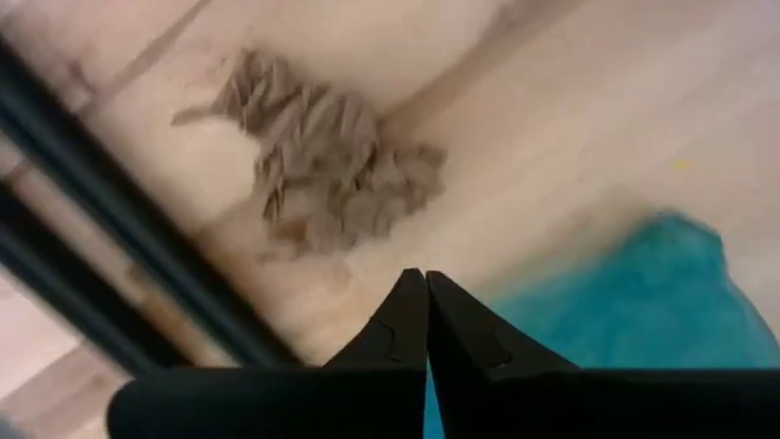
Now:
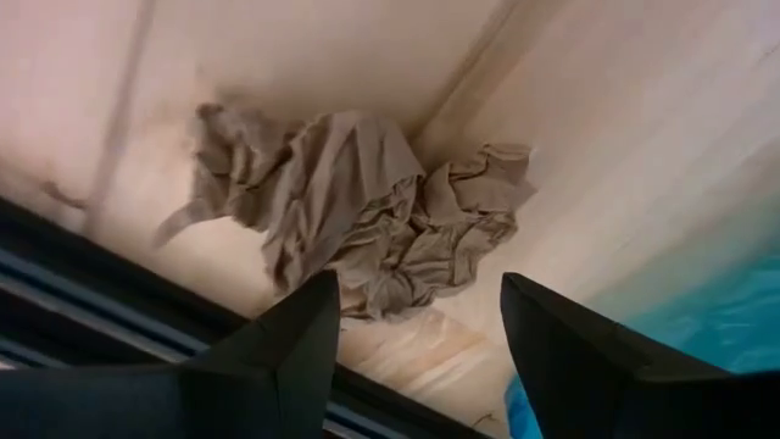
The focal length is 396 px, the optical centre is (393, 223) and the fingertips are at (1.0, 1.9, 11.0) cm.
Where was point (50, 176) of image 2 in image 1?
[82, 57]
